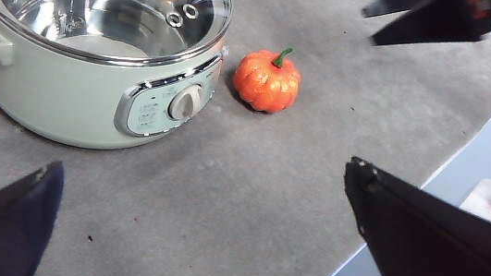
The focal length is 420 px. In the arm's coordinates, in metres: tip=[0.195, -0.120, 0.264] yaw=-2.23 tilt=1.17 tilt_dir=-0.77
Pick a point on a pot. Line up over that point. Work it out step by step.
Pot: pixel (69, 96)
Where the gripper would land: below the picture
Offset right in the picture ≈ -0.077 m
Offset up in the picture ≈ 0.174 m
Picture right, in the arm's axes = (cos(yaw), sin(yaw)) = (cos(-2.23), sin(-2.23)) = (-0.612, -0.790)
Picture up, in the arm's axes = (-sin(yaw), cos(yaw)) = (0.790, -0.612)
Move = offset right × picture right + offset up × picture up = -0.077 × (-0.612, -0.790) + 0.174 × (0.790, -0.612) = (0.185, -0.046) m
Target = tip + move = (0.195, -0.120) + (0.185, -0.046) = (0.380, -0.166) m
Distance to move = √(0.185² + (-0.046)²) = 0.191 m
Already lined up (within 0.02 m)? 0.191 ≥ 0.02, so no
